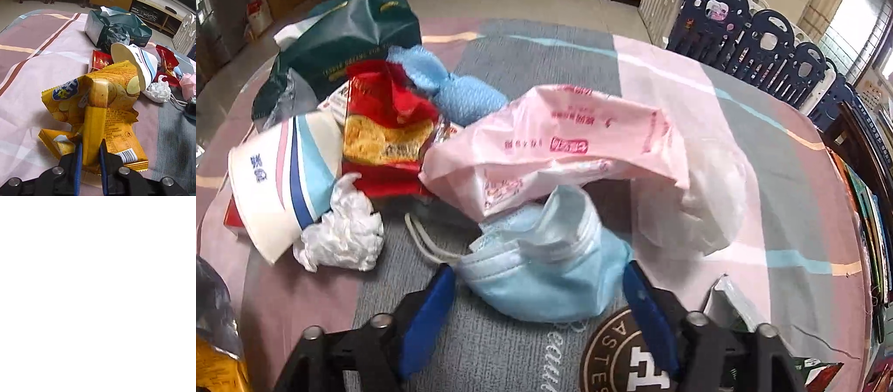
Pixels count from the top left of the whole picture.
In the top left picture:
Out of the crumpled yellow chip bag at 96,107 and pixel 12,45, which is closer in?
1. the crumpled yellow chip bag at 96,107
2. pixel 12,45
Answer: 1
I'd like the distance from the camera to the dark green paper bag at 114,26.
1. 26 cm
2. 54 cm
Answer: 1
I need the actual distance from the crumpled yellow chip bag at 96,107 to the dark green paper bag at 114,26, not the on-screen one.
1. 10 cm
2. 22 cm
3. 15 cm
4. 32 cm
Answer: 2
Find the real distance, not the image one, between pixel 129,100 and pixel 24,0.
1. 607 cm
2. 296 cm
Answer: 2
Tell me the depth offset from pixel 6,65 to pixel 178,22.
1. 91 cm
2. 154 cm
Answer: 2
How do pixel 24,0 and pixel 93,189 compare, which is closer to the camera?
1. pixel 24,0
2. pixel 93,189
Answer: 2
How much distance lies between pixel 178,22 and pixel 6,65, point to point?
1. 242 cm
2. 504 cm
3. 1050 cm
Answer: 1
